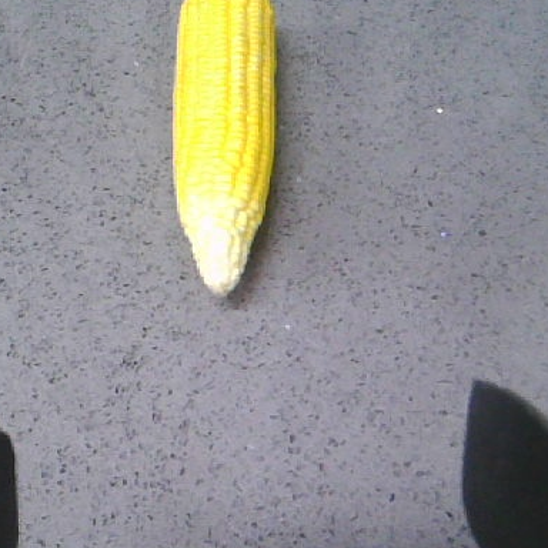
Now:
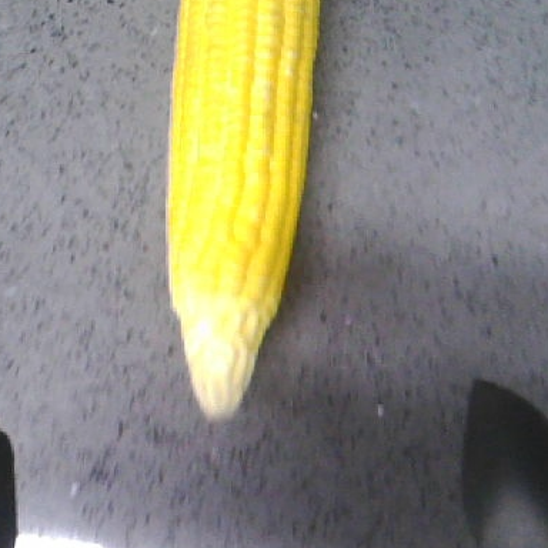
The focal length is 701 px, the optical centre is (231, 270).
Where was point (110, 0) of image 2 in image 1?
[126, 73]
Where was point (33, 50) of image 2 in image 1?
[71, 104]
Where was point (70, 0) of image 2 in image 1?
[97, 74]
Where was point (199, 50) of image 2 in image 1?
[191, 63]
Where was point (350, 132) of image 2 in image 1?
[308, 134]
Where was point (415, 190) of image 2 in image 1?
[363, 165]
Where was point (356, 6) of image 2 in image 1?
[304, 64]
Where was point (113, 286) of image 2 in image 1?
[134, 238]
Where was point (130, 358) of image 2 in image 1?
[150, 283]
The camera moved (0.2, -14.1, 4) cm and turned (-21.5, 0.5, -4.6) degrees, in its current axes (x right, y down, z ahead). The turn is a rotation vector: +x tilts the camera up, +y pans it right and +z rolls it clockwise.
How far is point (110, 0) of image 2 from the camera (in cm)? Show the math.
Same point in image 1: (126, 73)
Lens distortion: small
Without the rotation = (126, 73) rotated by (21.5, -0.5, 4.6) degrees = (129, -273)
Disparity in y = -273 - 0 = -273 px
Pixels from centre = -273 - 270 = -543 px
Depth = (focal length * move down - pixels from centre * move ahead) / disparity = (701 * (-14.1) - (-543) * 4) / (-273) = (-9884.1 - (-2172)) / (-273) = -7712.1 / (-273) = 28.2 cm
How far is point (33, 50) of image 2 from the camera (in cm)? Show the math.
Same point in image 1: (71, 104)
Lens distortion: small
Without the rotation = (71, 104) rotated by (21.5, -0.5, 4.6) degrees = (62, -235)
Disparity in y = -235 - 50 = -285 px
Pixels from centre = -235 - 270 = -505 px
Depth = (focal length * move down - pixels from centre * move ahead) / disparity = (701 * (-14.1) - (-505) * 4) / (-285) = (-9884.1 - (-2020)) / (-285) = -7864.1 / (-285) = 27.6 cm
